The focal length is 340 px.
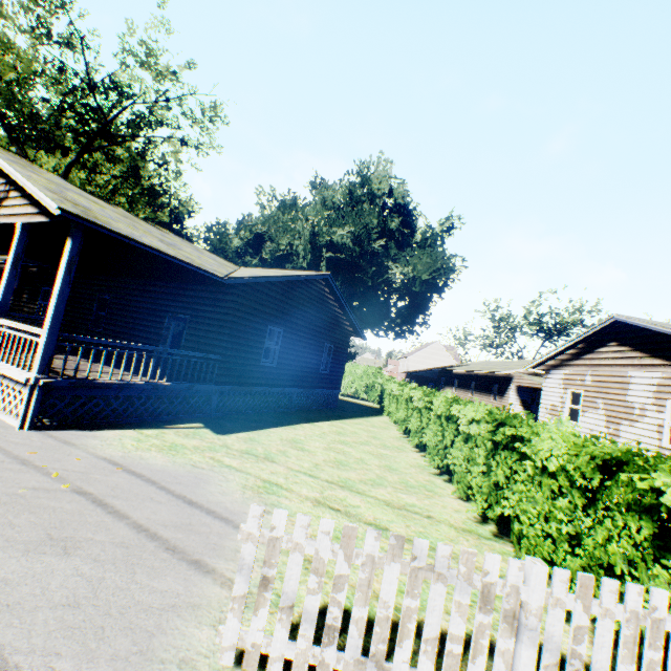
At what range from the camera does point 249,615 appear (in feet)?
10.7

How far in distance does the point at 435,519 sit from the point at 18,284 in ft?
78.1

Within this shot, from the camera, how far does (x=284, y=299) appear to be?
14109 mm

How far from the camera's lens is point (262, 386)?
1359 cm

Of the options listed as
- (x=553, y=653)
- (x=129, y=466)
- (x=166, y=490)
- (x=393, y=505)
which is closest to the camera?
(x=553, y=653)

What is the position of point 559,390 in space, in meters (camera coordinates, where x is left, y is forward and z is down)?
(-11.36, 17.03, 2.79)

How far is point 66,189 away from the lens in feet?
30.4

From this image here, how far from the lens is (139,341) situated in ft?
43.9

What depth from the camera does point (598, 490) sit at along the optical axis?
4.11 metres

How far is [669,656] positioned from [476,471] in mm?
4948

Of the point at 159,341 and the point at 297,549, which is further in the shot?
the point at 159,341

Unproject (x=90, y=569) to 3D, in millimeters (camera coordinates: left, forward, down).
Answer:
(2527, 3463, 2419)

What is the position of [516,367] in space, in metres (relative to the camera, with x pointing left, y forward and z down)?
(-14.91, 27.66, 2.64)

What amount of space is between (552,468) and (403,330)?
3926 cm

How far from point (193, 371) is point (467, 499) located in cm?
942

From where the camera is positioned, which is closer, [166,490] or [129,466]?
[166,490]

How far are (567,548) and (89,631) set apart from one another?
5.26 metres

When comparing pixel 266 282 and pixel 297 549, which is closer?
pixel 297 549

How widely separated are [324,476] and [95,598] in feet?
16.5

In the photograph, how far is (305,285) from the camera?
1539 centimetres

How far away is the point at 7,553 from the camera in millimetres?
3471

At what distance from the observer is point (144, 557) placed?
12.5 feet

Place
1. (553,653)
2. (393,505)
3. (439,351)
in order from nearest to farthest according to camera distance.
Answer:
(553,653), (393,505), (439,351)
